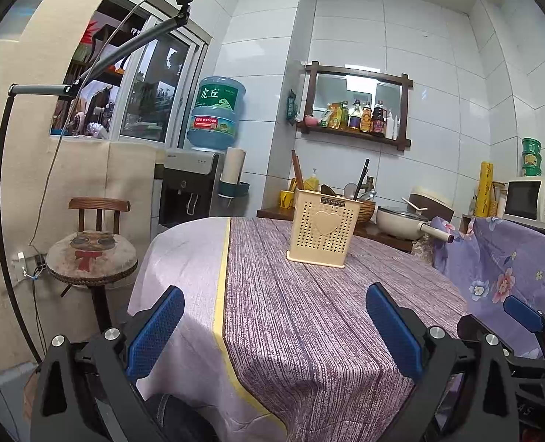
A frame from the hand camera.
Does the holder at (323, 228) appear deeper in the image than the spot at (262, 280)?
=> Yep.
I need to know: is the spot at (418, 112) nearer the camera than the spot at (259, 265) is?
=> Nope.
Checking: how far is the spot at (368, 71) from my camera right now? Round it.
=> 123cm.
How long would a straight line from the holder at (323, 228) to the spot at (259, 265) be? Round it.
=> 15cm.
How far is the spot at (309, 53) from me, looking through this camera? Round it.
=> 138cm.
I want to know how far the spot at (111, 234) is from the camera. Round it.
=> 69cm.
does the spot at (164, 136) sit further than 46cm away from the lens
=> Yep.
